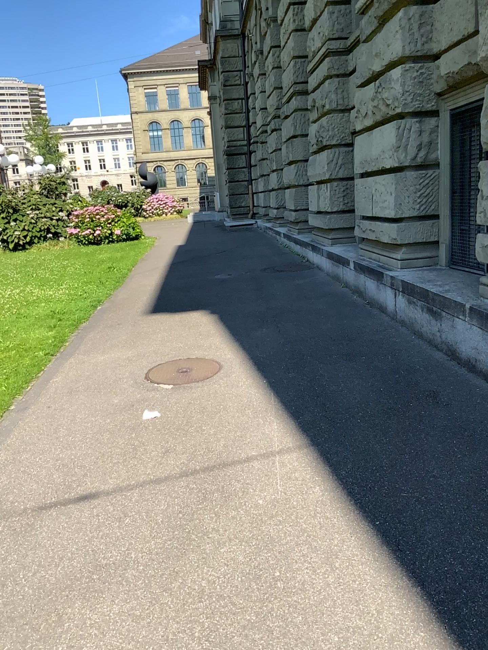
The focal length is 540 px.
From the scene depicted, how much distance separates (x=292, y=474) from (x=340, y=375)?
1461 mm

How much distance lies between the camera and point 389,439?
312 centimetres

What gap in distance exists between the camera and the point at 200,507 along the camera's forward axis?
105 inches

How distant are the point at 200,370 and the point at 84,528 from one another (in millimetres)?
2207

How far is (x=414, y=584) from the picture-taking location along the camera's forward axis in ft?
6.60

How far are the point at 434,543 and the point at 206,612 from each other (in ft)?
3.15

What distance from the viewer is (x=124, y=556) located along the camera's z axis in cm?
235

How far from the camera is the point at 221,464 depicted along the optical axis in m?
3.07

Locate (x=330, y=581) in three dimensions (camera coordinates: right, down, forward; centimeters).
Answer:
(34, 102, 208)

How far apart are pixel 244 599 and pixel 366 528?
25.1 inches

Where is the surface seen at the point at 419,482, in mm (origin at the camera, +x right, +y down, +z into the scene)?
(865, 807, 2646)

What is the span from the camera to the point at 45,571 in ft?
7.53

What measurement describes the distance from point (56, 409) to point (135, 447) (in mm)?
1066

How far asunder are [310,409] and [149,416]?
44.4 inches

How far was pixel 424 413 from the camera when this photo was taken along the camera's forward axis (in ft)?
11.1

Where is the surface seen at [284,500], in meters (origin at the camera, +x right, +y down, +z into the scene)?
(0.21, 0.90, 2.65)

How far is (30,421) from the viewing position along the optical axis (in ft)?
13.0

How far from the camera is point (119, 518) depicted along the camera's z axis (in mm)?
2637
